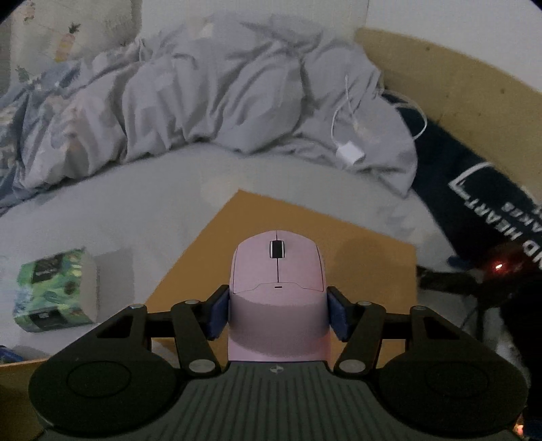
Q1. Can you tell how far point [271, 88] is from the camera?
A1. 535 mm.

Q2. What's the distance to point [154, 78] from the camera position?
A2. 495 mm.

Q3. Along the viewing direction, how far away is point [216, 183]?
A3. 472 mm.

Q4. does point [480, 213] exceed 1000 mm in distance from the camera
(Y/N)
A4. N.

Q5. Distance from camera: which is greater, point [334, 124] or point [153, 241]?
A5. Point [334, 124].

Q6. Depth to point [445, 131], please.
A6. 577 mm.

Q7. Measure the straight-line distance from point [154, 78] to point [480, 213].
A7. 810 mm.

